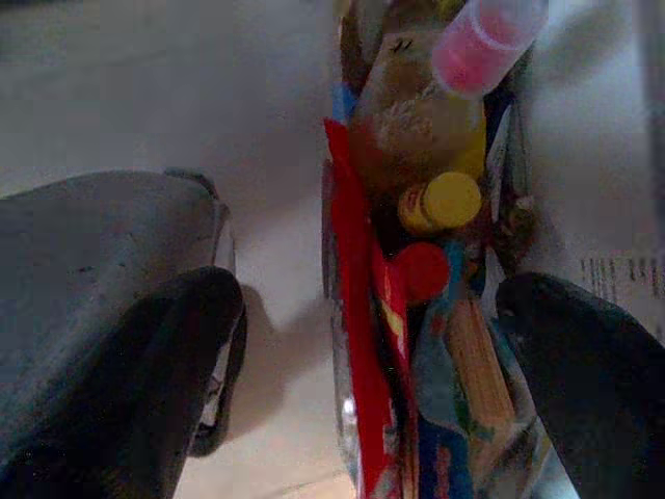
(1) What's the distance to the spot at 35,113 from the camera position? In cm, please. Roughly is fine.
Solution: Approx. 49 cm
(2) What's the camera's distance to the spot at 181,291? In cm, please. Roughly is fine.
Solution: Approx. 8 cm
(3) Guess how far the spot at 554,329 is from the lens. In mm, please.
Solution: Approx. 81 mm
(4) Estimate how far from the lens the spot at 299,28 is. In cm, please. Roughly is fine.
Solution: Approx. 53 cm
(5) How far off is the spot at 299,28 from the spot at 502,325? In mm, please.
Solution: Approx. 520 mm
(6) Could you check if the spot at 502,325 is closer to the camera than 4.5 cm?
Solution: No
